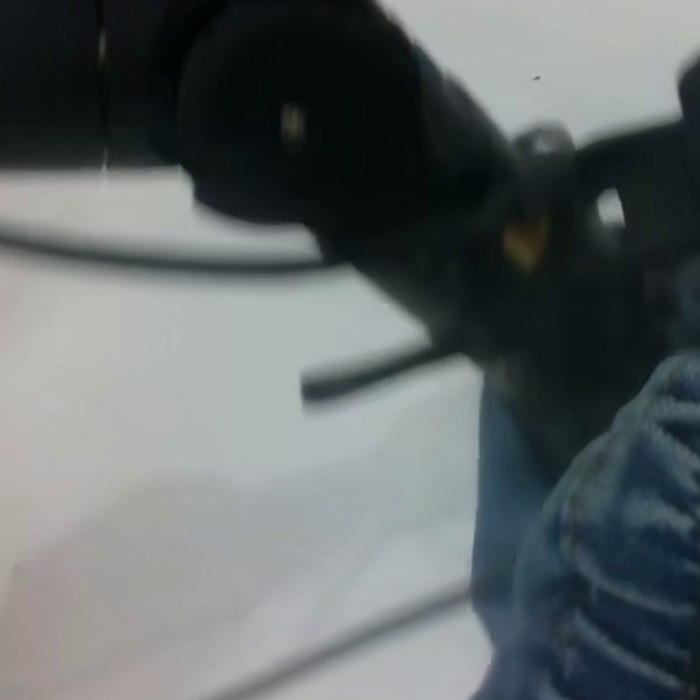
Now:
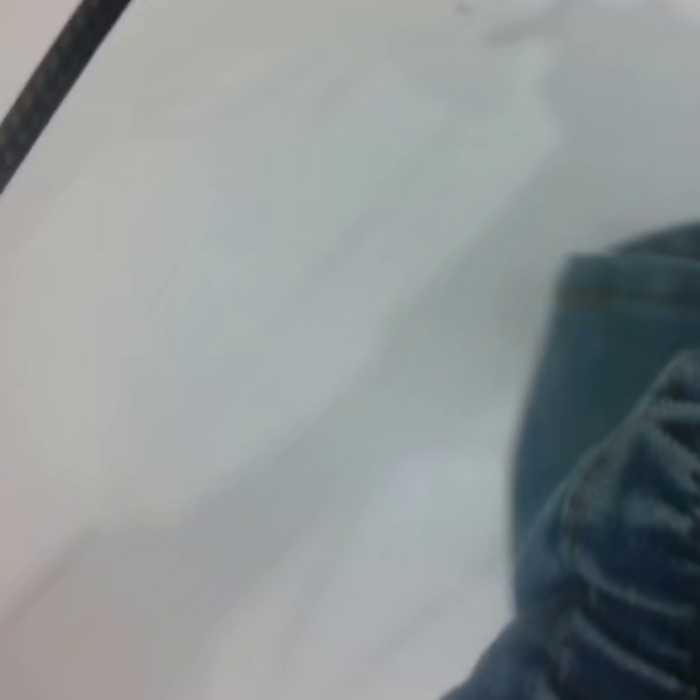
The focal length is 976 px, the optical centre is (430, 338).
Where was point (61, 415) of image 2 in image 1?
[152, 353]
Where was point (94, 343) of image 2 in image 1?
[186, 299]
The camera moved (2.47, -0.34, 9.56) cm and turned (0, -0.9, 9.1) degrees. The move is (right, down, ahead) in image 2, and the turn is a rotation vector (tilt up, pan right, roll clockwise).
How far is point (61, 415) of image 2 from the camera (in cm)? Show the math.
In image 1: (152, 353)
Lens distortion: small
Corrected for the turn = (152, 353) rotated by (0, 0.9, -9.1) degrees = (174, 395)
Parallax in x = 174 − 61 = 113 px
Pixels from centre = 174 − 430 = -256 px
Depth = (focal length × move right − pixels from centre × move ahead) ÷ parallax = (976 × 2.47 − (-256) × 9.56) ÷ 113 = (2410.72 − (-2447.36)) ÷ 113 = 4858.08 ÷ 113 = 43.0 cm
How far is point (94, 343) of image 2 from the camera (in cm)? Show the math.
In image 1: (186, 299)
Lens distortion: small
Corrected for the turn = (186, 299) rotated by (0, 0.9, -9.1) degrees = (199, 337)
Parallax in x = 199 − 94 = 105 px
Pixels from centre = 199 − 430 = -231 px
Depth = (focal length × move right − pixels from centre × move ahead) ÷ parallax = (976 × 2.47 − (-231) × 9.56) ÷ 105 = (2410.72 − (-2208.36)) ÷ 105 = 4619.08 ÷ 105 = 44.0 cm
